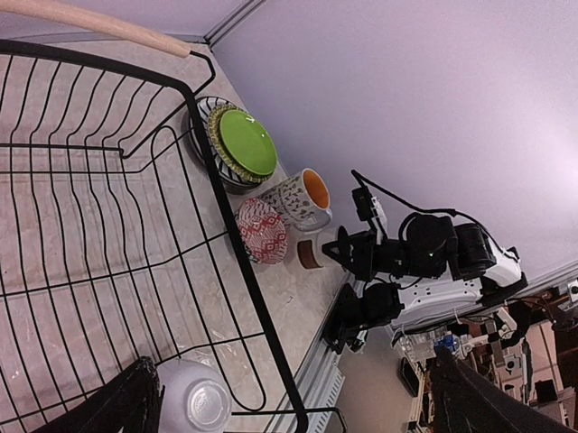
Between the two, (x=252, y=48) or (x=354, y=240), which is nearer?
(x=354, y=240)

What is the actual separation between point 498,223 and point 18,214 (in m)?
0.919

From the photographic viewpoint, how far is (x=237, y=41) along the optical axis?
765mm

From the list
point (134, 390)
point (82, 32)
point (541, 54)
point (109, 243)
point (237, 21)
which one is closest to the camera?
point (134, 390)

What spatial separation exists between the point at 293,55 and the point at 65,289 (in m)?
0.702

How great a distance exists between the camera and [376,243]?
49.1cm

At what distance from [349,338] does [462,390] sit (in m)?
0.676

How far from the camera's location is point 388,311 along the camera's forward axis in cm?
62.5

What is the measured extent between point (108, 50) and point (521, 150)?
0.883m

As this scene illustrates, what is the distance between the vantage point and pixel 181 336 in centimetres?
38.8

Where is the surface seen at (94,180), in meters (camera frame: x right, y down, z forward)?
(-0.260, -0.049, 0.368)

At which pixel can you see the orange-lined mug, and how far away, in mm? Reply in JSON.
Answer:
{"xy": [302, 197], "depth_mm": 568}

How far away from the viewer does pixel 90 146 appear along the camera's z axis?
375 millimetres

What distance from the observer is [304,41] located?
0.702m

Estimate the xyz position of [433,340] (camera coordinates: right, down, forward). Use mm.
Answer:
(469, 404, 922)

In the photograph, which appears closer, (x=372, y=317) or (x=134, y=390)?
(x=134, y=390)

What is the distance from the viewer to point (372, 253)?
1.612 feet

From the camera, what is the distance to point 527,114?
55.8 cm
